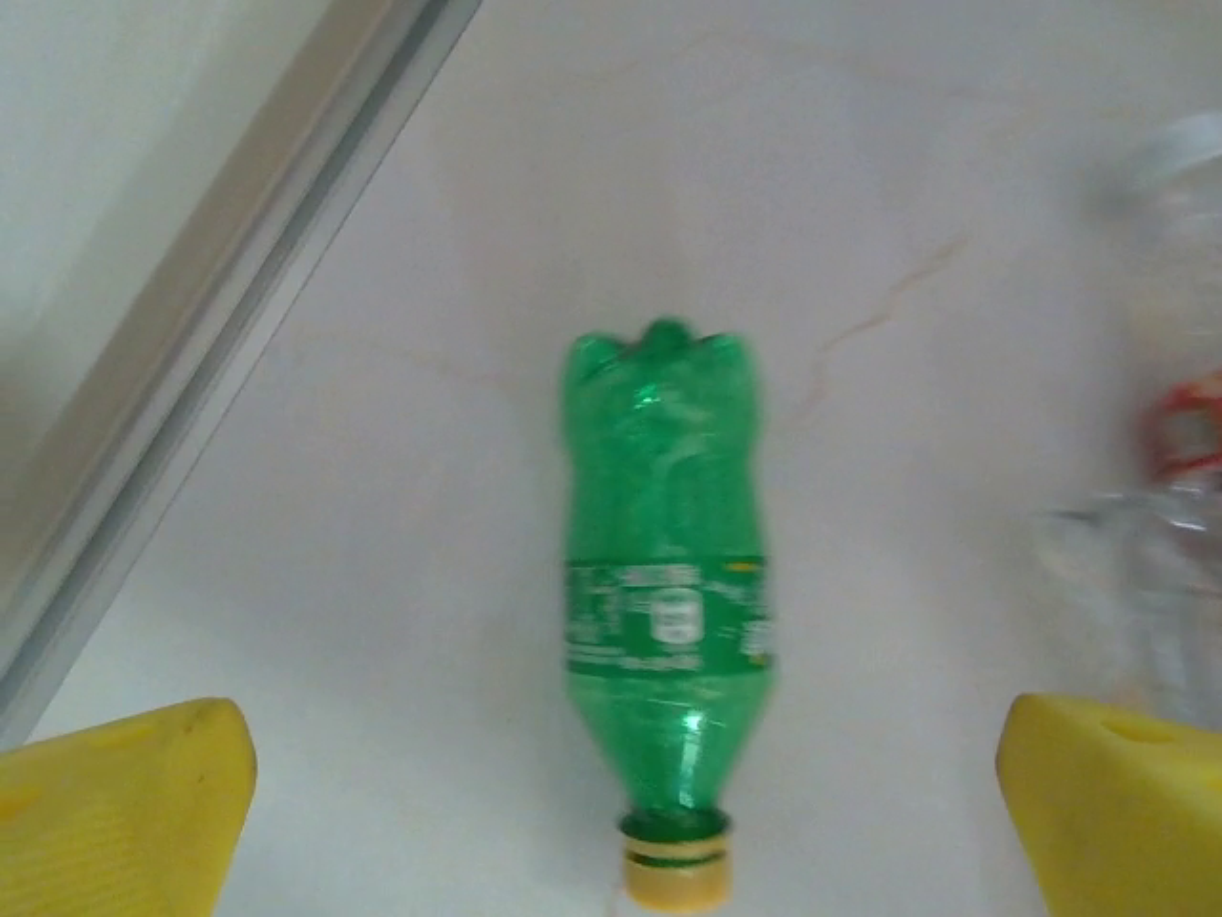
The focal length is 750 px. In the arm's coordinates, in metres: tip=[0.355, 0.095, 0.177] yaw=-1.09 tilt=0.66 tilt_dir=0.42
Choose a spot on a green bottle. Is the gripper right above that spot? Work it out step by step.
Green bottle: pixel (667, 612)
Spot straight below the gripper: (606, 673)
Error right in the image ≈ 0.016 m
Error up in the image ≈ 0.015 m
Image right, in the arm's axes = (cos(yaw), sin(yaw)) = (cos(-1.09), sin(-1.09)) = (0.462, -0.887)
Image up, in the arm's axes = (-sin(yaw), cos(yaw)) = (0.887, 0.462)
Move = error right * image right + error up * image up = 0.016 * (0.462, -0.887) + 0.015 * (0.887, 0.462) = (0.021, -0.007) m
Goal = tip + move = (0.355, 0.095) + (0.021, -0.007) = (0.376, 0.088) m
Distance to move = sqrt(0.021^2 + (-0.007)^2) = 0.022 m
Lined up (within 0.02 m)? 0.022 >= 0.02, so no
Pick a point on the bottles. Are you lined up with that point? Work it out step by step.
Bottles: pixel (1146, 554)
Spot straight below the gripper: (606, 673)
Error right in the image ≈ 0.178 m
Error up in the image ≈ 0.031 m
Image right, in the arm's axes = (cos(yaw), sin(yaw)) = (cos(-1.09), sin(-1.09)) = (0.462, -0.887)
Image up, in the arm's axes = (-sin(yaw), cos(yaw)) = (0.887, 0.462)
Move = error right * image right + error up * image up = 0.178 * (0.462, -0.887) + 0.031 * (0.887, 0.462) = (0.110, -0.144) m
Goal = tip + move = (0.355, 0.095) + (0.110, -0.144) = (0.465, -0.049) m
Distance to move = sqrt(0.110^2 + (-0.144)^2) = 0.181 m
Lined up (within 0.02 m)? 0.181 >= 0.02, so no
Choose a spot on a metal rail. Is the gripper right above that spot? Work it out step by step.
Metal rail: pixel (231, 344)
Spot straight below the gripper: (606, 673)
Error right in the image ≈ -0.133 m
Error up in the image ≈ 0.111 m
Image right, in the arm's axes = (cos(yaw), sin(yaw)) = (cos(-1.09), sin(-1.09)) = (0.462, -0.887)
Image up, in the arm's axes = (-sin(yaw), cos(yaw)) = (0.887, 0.462)
Move = error right * image right + error up * image up = -0.133 * (0.462, -0.887) + 0.111 * (0.887, 0.462) = (0.037, 0.169) m
Goal = tip + move = (0.355, 0.095) + (0.037, 0.169) = (0.392, 0.264) m
Distance to move = sqrt(0.037^2 + 0.169^2) = 0.173 m
Lined up (within 0.02 m)? 0.173 >= 0.02, so no
